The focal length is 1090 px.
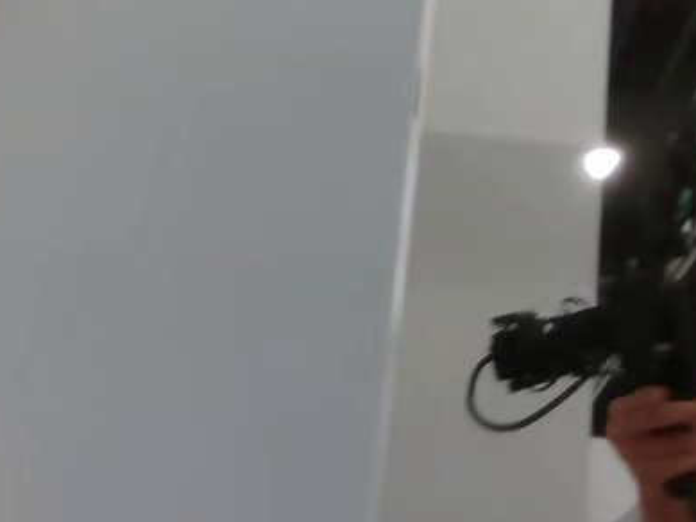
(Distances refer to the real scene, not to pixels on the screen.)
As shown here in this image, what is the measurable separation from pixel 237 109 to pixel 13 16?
0.226m

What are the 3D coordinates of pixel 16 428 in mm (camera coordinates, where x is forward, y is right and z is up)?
(846, -258, -131)

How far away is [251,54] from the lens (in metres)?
0.984

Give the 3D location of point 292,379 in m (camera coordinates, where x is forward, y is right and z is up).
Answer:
(0.859, -0.044, -0.095)

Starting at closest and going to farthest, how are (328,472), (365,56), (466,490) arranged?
1. (328,472)
2. (365,56)
3. (466,490)

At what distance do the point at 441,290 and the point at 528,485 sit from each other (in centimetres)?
35.4

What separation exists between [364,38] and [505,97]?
1029 mm

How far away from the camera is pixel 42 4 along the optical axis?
3.303 ft

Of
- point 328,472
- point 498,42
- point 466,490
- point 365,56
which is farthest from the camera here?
point 498,42

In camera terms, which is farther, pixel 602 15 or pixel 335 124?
pixel 602 15

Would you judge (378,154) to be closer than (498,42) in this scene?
Yes

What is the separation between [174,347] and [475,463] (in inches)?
36.05

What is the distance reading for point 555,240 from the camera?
186.1 cm

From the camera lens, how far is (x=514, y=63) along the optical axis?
201.0cm

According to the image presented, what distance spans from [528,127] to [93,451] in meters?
1.288

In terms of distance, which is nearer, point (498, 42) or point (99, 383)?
point (99, 383)

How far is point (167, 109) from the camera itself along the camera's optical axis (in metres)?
0.963

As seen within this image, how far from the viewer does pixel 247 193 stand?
928mm

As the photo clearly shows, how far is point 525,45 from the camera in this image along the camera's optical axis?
2.025 m

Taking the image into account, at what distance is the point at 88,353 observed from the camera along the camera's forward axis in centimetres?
87.1

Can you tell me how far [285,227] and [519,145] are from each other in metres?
1.097

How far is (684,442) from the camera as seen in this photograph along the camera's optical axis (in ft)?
2.594

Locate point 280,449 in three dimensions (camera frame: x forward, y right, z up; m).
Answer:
(0.835, -0.053, -0.146)
